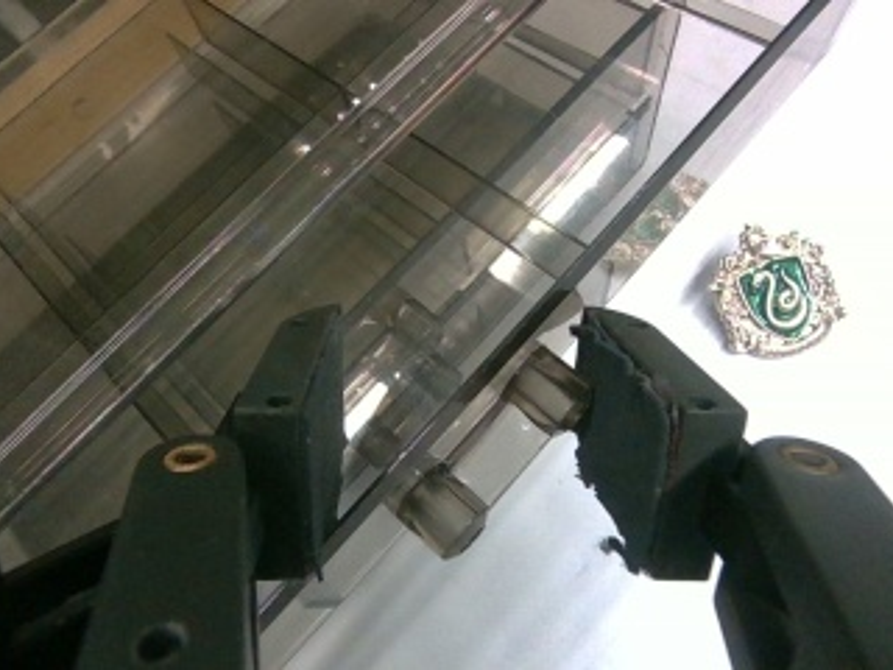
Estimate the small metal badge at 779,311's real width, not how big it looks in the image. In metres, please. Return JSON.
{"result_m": 0.033}
